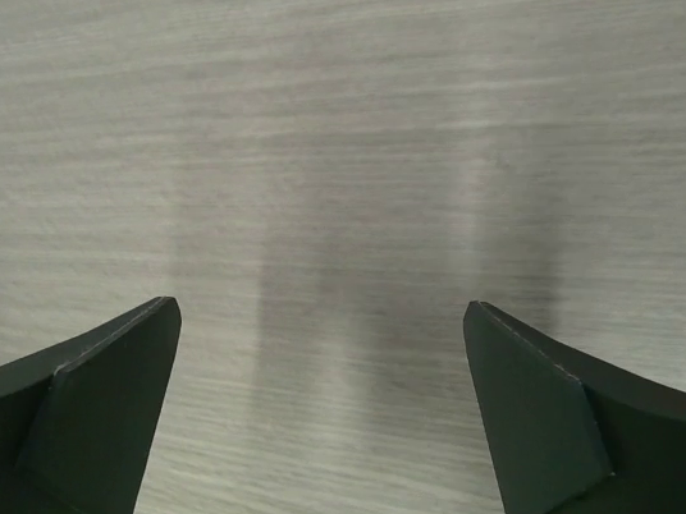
From the camera's point of view, is the point at [46, 444] or the point at [360, 32] farther away? Reply in plain English.

It would be the point at [360, 32].

Estimate depth: the point at [31, 472]. Answer in cm. Reply in plain English.

Somewhere near 7.6 cm.

The point at [589, 480]: more than 6 cm from the lens or not? Return a boolean.

true

